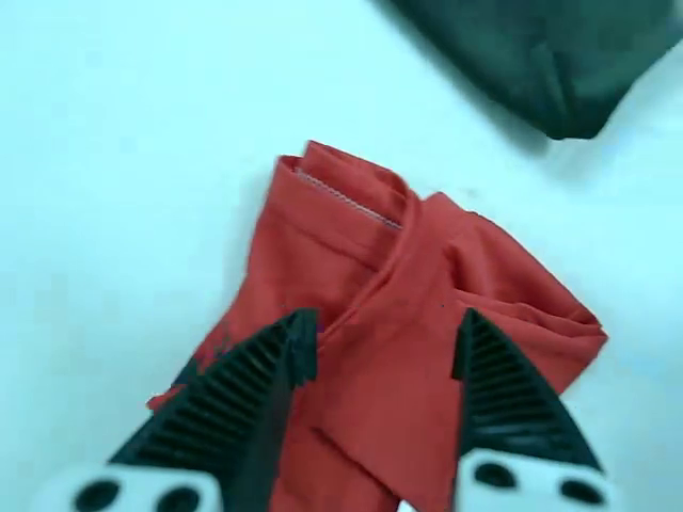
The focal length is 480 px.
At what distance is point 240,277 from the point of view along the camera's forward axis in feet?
0.756

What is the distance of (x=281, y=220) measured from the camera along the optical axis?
0.202 metres

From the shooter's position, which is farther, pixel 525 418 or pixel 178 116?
pixel 178 116

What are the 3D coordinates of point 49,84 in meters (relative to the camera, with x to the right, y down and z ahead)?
(-0.143, -0.084, 0.237)

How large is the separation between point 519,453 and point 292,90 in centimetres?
18.5

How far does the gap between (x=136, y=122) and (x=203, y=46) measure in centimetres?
4.8

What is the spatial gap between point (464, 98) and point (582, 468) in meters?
0.170

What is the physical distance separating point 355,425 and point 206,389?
0.112 meters

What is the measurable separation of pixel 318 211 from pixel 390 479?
11.2 cm

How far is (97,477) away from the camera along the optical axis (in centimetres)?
7.3

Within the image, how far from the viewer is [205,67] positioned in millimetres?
225

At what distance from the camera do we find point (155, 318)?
0.779 ft

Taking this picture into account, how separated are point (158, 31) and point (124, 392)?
6.91 inches

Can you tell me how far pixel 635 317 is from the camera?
0.683 feet

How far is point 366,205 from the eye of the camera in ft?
0.638

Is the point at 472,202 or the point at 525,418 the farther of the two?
the point at 472,202

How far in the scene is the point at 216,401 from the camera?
0.094m

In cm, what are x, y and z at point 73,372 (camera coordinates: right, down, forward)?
(-13.6, 5.9, 24.5)

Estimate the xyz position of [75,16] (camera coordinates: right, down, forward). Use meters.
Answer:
(-0.129, -0.116, 0.233)

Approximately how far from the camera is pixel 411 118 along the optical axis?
21.5 centimetres

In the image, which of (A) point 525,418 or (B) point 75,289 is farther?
(B) point 75,289
